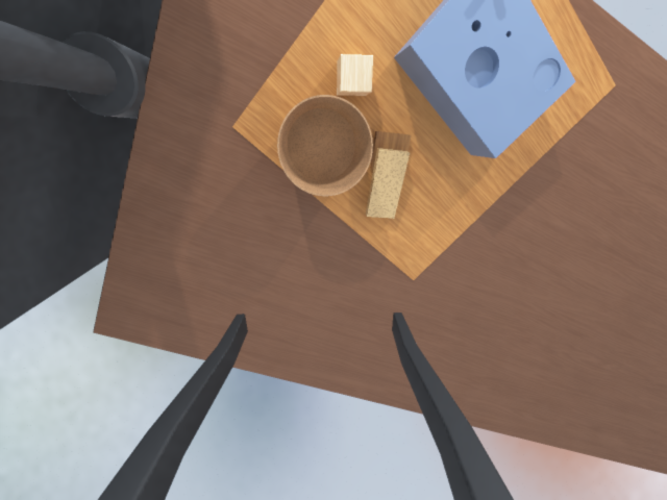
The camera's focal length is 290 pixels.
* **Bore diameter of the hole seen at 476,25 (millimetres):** 11
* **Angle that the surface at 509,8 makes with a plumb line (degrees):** 90
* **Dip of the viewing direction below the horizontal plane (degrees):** 67
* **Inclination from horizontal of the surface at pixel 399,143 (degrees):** 0
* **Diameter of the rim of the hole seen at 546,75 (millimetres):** 36
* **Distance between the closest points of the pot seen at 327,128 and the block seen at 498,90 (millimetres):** 93
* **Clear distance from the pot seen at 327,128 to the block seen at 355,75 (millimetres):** 14
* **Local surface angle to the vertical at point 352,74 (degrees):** 90
